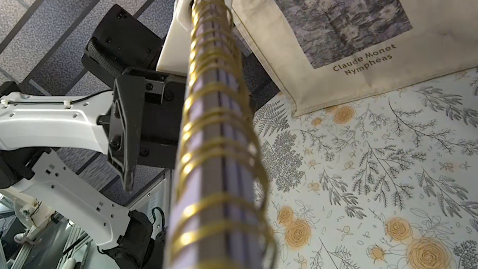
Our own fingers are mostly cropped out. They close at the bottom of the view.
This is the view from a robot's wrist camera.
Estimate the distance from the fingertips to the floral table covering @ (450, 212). 0.38m.
